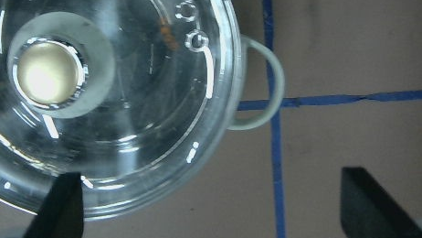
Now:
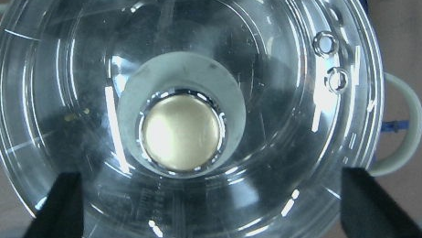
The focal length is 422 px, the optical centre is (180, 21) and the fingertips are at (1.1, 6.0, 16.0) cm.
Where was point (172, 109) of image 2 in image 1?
[41, 53]
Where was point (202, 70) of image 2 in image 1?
[76, 27]
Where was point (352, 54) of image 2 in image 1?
[214, 20]
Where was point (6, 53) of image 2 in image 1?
out of view
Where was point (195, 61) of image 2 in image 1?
[72, 19]
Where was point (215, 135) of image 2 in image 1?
[75, 76]
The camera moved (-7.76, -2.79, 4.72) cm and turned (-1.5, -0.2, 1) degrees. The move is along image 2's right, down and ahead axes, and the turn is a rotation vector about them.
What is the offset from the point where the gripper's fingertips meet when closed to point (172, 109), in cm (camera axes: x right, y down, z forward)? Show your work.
Same point in image 1: (41, 53)
Lens distortion: small
Without the rotation = (41, 53) rotated by (1.5, 0.2, -1) degrees = (43, 44)
Parallax in x = 43 - 172 = -129 px
Pixels from centre = 43 - 180 = -137 px
Depth = (focal length · move right - pixels from centre · move ahead) / parallax = (422 · (-7.76) - (-137) · 4.72) / (-129) = (-3274.72 - (-646.64)) / (-129) = -2628.08 / (-129) = 20.4 cm
Right of the camera = (x - centre x) · depth / focal length = (172 - 180) · 20.4 / 422 = -0.4 cm
Down from the camera = (y - centre y) · depth / focal length = (109 - 21) · 20.4 / 422 = 4.3 cm
From the fingertips = (right, down, depth) - fingertips = (-0.4, 4.3, 20.4) - (1.1, 6.0, 16.0) = (-1.5, -1.7, 4.4) cm
Is that point where the fingertips would close? no
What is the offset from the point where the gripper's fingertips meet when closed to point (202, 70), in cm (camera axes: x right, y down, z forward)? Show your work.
Same point in image 1: (76, 27)
Lens distortion: small
Without the rotation = (76, 27) rotated by (1.5, 0.2, -1) degrees = (78, 18)
Parallax in x = 78 - 202 = -124 px
Pixels from centre = 78 - 180 = -102 px
Depth = (focal length · move right - pixels from centre · move ahead) / parallax = (422 · (-7.76) - (-102) · 4.72) / (-124) = (-3274.72 - (-481.44)) / (-124) = -2793.28 / (-124) = 22.5 cm
Right of the camera = (x - centre x) · depth / focal length = (202 - 180) · 22.5 / 422 = 1.2 cm
Down from the camera = (y - centre y) · depth / focal length = (70 - 21) · 22.5 / 422 = 2.6 cm
From the fingertips = (right, down, depth) - fingertips = (1.2, 2.6, 22.5) - (1.1, 6.0, 16.0) = (0.1, -3.4, 6.5) cm
Is that point where the fingertips would close? no
